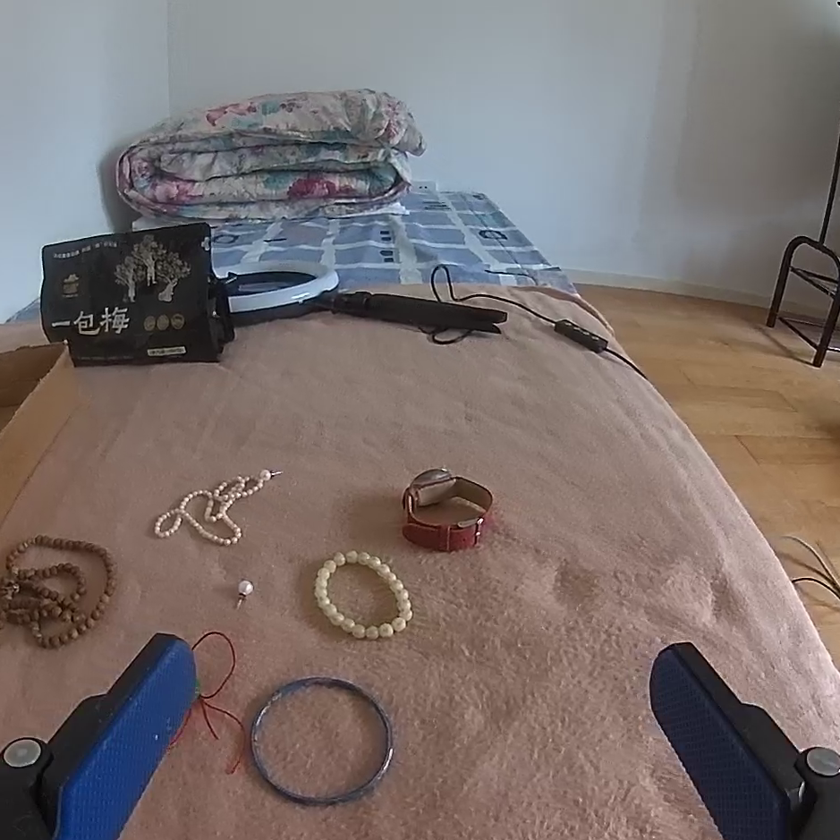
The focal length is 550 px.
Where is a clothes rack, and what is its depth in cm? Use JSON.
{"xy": [827, 283], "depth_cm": 143.2}
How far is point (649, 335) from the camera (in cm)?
148.7
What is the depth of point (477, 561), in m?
0.34
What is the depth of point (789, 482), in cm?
94.9
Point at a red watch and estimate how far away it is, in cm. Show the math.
Location: (436, 484)
Opposite edges: (403, 496), (483, 526)
Apparent size = √((483 − 403)² + (526 − 496)²) = 85 px
Actual size ≈ 5.7 cm
Depth = focal length × actual size ÷ apparent size = 550 × 5.7 ÷ 85 = 36.9 cm
